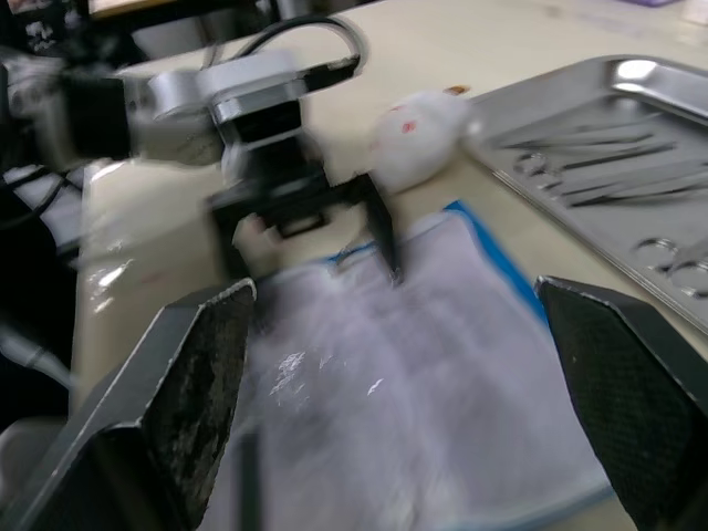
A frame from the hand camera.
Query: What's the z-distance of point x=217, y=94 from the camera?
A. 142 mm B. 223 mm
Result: B
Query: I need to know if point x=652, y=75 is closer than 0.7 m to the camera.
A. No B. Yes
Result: B
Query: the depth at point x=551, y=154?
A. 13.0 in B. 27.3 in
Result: A
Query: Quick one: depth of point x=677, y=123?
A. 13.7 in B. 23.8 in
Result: A
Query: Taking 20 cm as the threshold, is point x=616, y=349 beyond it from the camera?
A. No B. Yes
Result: A
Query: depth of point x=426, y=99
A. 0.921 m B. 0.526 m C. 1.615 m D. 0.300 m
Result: D
